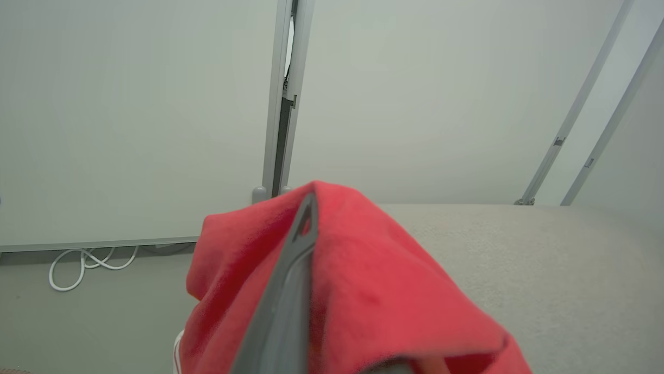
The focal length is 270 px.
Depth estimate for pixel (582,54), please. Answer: 898 mm or so.
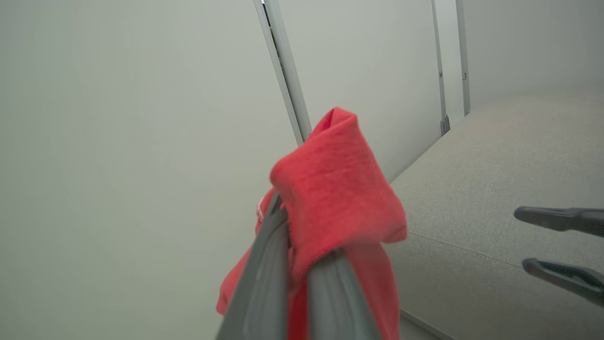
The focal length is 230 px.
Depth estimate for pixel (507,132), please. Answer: 646 mm or so.
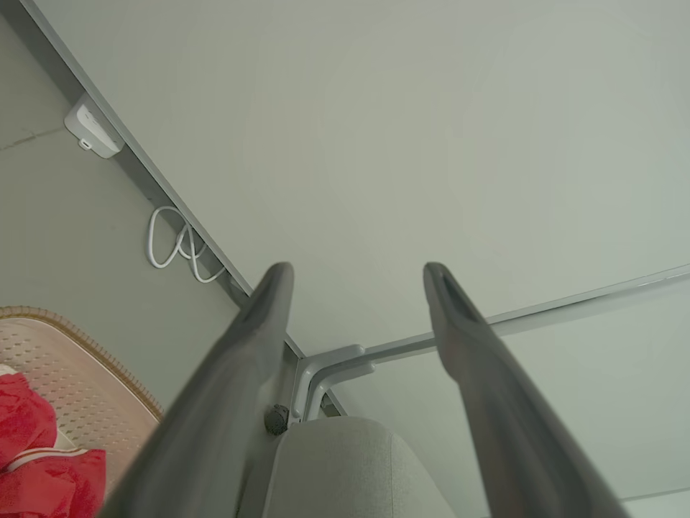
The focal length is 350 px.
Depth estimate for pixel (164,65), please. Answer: 572 mm or so.
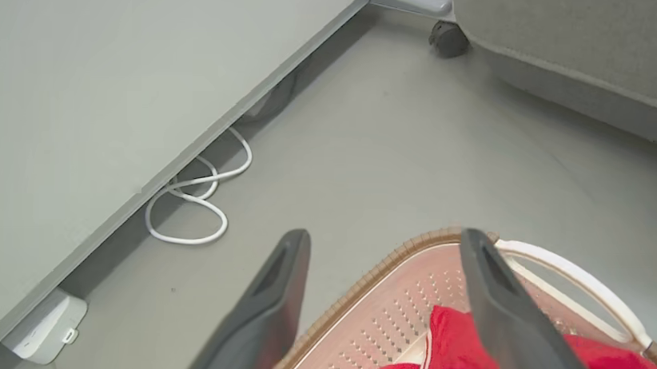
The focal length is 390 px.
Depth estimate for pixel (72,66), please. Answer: 464 mm or so.
